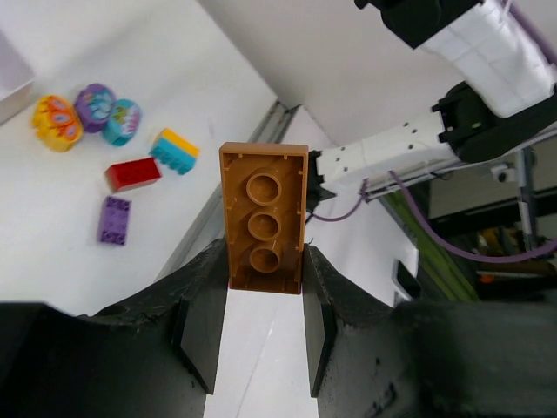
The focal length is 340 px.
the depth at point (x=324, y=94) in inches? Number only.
31.7
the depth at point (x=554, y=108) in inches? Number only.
14.3
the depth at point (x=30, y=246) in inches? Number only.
15.0
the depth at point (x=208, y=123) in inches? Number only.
24.6
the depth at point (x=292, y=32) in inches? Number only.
28.5
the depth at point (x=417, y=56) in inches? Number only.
26.5
